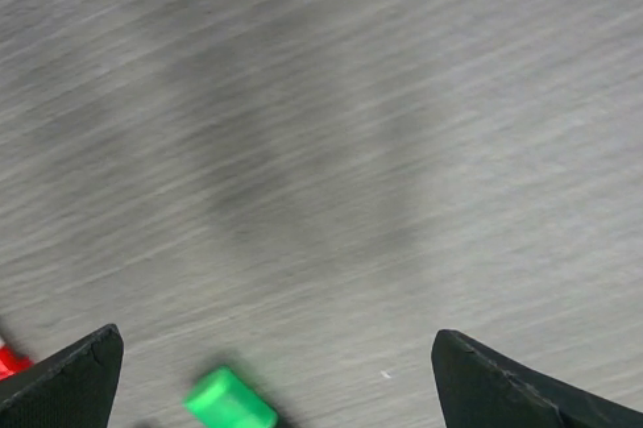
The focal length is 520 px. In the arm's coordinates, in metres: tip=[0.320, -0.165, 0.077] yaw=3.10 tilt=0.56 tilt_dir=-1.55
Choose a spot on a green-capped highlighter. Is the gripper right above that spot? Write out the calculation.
Green-capped highlighter: at (247, 424)
Where the gripper would land: (289, 268)
Gap right in the picture ≈ -0.018 m
Gap up in the picture ≈ -0.065 m
Picture right, in the arm's axes = (cos(yaw), sin(yaw)) = (cos(3.10), sin(3.10)) = (-0.999, 0.042)
Picture up, in the arm's axes = (-sin(yaw), cos(yaw)) = (-0.042, -0.999)
Move = gap right × picture right + gap up × picture up = -0.018 × (-0.999, 0.042) + (-0.065) × (-0.042, -0.999) = (0.021, 0.064) m
Target = tip + move = (0.320, -0.165) + (0.021, 0.064) = (0.341, -0.101) m
Length of the move = √(0.021² + 0.064²) = 0.067 m
Lined up (within 0.02 m)? 0.067 ≥ 0.02, so no
